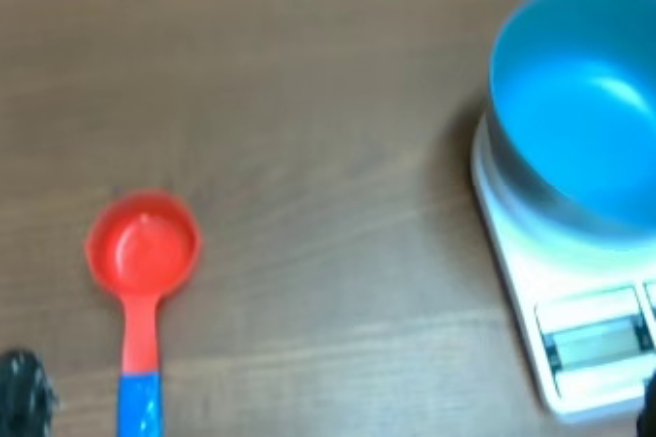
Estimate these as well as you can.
Does the part of the white scale @ [610, 291] fall inside the left half of the frame?

No.

What sign is the blue handle @ [142, 385]'s horizontal offset from centre if rightward counts as positive, positive or negative?

Negative.

Would the centre of the photo get closer to the blue handle @ [142, 385] if the blue handle @ [142, 385] were nudged slightly rightward?

Yes.

